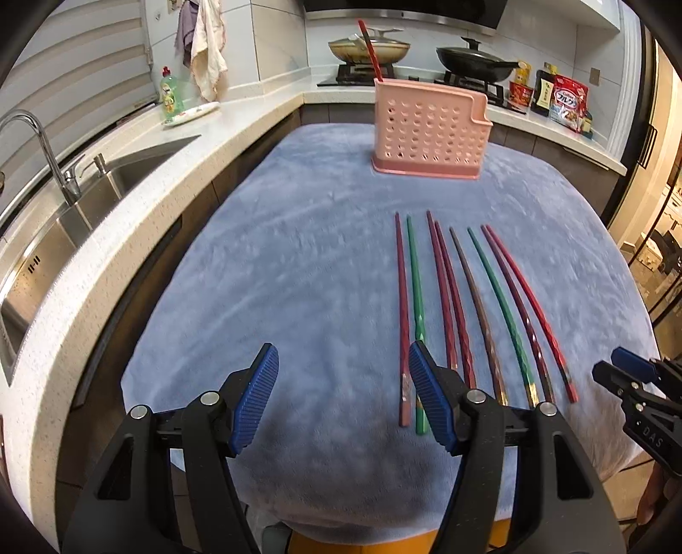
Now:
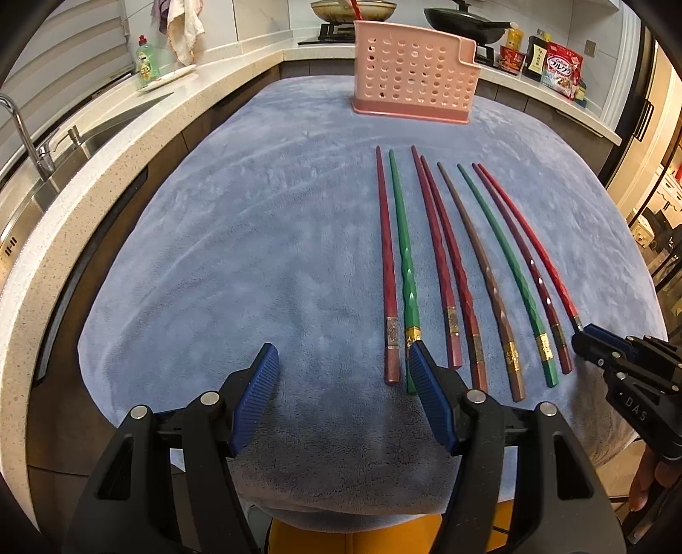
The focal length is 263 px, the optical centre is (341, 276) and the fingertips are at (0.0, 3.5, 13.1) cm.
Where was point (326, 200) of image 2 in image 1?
[352, 269]
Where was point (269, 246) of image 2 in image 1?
[305, 312]
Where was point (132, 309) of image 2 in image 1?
[180, 357]
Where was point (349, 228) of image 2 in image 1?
[373, 296]
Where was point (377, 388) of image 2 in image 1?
[392, 429]
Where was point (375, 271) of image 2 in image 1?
[393, 335]
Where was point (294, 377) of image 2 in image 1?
[329, 421]
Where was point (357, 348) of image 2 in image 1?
[378, 399]
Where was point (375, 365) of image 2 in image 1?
[392, 412]
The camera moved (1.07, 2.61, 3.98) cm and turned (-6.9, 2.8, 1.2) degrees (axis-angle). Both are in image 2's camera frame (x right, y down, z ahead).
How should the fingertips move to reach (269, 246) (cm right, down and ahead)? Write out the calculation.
Same point in image 1: (305, 312)
Lens distortion: small
With the camera's turn undone = (305, 312) rotated by (6.9, -2.8, -1.2) degrees = (293, 281)
Disparity in y = 281 - 246 = 35 px
Pixels from centre = 281 - 276 = 5 px
Depth = (focal length · move down - pixels from centre · move ahead) / disparity = (263 · 2.61 - 5 · 3.98) / 35 = (686.43 - 19.9) / 35 = 666.53 / 35 = 19.0 cm
Right of the camera ≈ -5.4 cm
Down from the camera ≈ -2.2 cm
From the fingertips = (right, down, depth) - fingertips = (-5.4, -2.2, 19.0) - (0.0, 3.5, 13.1) = (-5.4, -5.7, 5.9) cm
If I closed now, would that point be between the fingertips? no
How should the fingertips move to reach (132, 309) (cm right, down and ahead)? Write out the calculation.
Same point in image 1: (180, 357)
Lens distortion: too large to triangulate
Depth ≈ 15.6 cm
Right of the camera ≈ -16.4 cm
Down from the camera ≈ 2.6 cm
From the fingertips = (right, down, depth) - fingertips = (-16.4, 2.6, 15.6) - (0.0, 3.5, 13.1) = (-16.4, -0.9, 2.5) cm
If I closed now, would that point be between the fingertips? no
